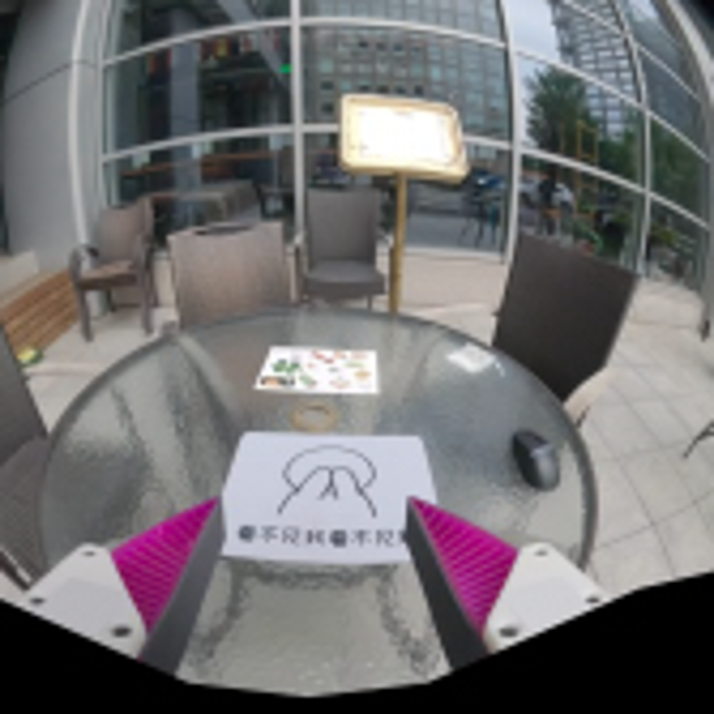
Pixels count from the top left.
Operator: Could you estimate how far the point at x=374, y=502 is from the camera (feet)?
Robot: Its depth is about 1.4 ft.
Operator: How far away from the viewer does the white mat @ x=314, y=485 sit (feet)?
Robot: It's about 1.5 ft away.
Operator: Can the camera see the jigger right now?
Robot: no
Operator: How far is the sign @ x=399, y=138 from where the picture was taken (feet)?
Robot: The sign @ x=399, y=138 sits about 3.7 ft away.
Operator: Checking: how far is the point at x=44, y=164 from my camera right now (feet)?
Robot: Around 6.7 ft.
